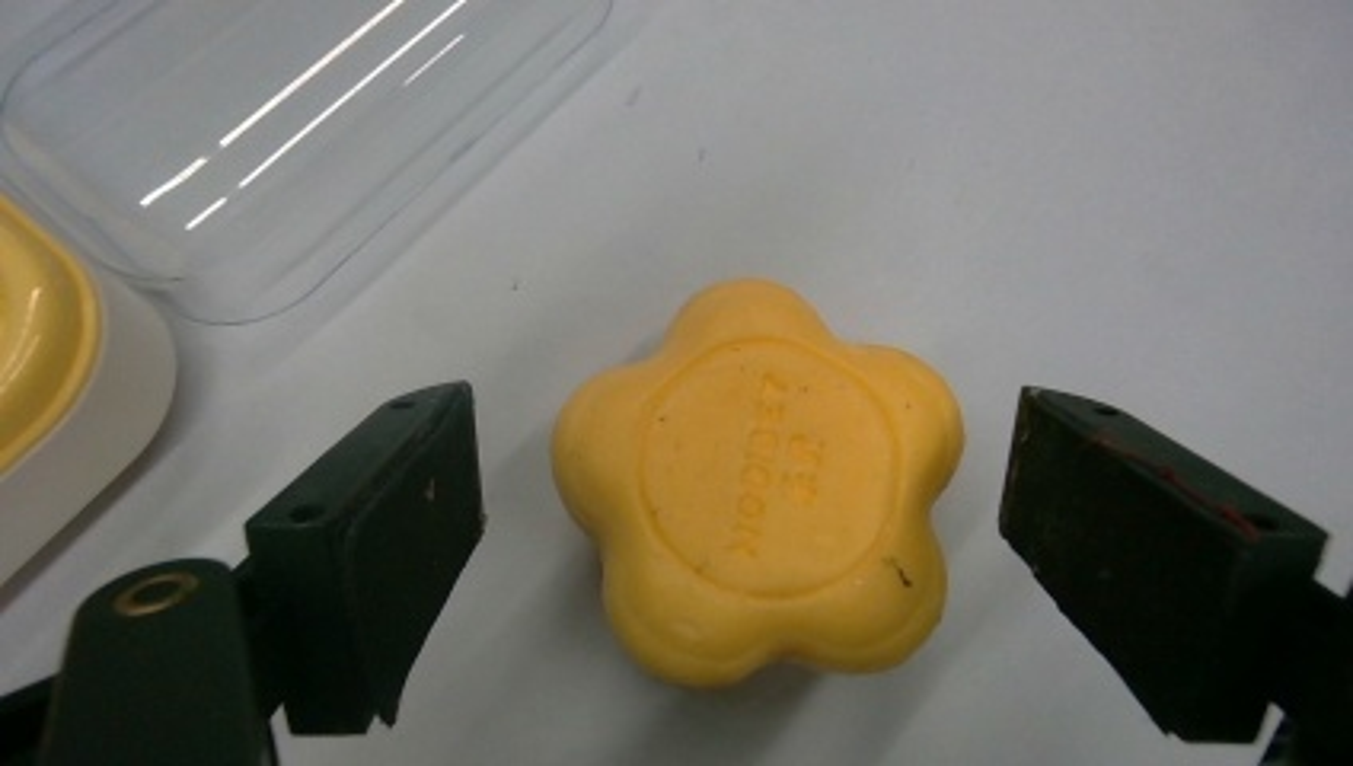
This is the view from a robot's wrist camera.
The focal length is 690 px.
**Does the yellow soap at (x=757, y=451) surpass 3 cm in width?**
Yes.

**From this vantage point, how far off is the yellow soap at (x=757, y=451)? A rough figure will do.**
10 cm.

